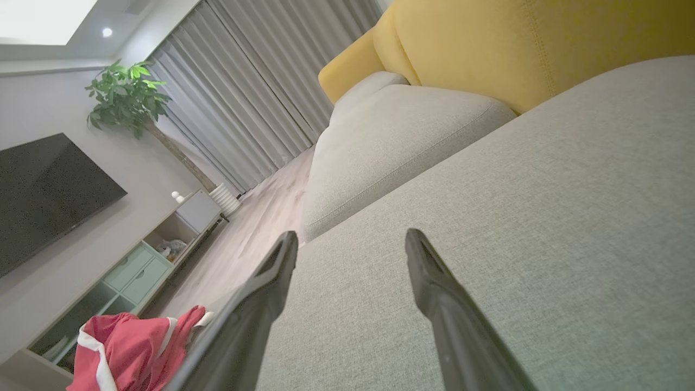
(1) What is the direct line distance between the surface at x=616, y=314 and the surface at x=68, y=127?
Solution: 3.59m
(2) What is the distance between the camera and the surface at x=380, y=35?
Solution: 1.76m
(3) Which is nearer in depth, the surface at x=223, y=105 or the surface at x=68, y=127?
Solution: the surface at x=68, y=127
